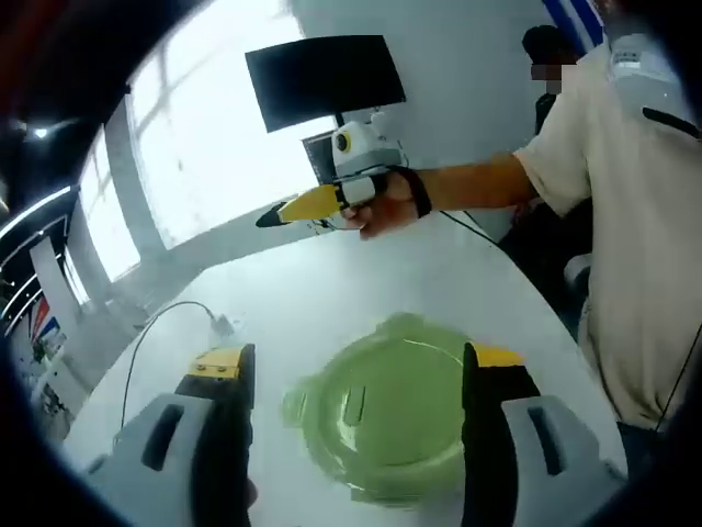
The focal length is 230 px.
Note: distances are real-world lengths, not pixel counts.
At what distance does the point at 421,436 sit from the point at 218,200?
5.395 ft

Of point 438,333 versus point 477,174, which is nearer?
point 438,333

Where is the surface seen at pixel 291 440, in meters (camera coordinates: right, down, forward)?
(-0.078, 0.220, 0.195)

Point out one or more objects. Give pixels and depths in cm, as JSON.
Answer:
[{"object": "green container", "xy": [384, 422], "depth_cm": 14.1}]

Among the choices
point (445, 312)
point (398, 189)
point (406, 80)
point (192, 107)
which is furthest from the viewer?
point (192, 107)

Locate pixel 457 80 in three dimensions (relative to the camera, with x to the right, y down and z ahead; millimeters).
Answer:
(488, -836, 826)

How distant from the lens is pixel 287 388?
0.901 feet

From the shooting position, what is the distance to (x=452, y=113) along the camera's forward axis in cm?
90.9

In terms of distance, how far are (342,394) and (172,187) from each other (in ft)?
6.328

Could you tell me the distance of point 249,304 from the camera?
53.5 cm

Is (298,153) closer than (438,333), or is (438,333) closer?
(438,333)

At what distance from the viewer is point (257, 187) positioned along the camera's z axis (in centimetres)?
128.9

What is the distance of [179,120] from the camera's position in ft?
3.607

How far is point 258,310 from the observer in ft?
1.640

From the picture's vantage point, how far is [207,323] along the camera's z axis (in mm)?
507

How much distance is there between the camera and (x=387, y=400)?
0.159m

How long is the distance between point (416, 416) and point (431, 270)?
32.8cm

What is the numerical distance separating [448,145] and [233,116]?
4.157 ft
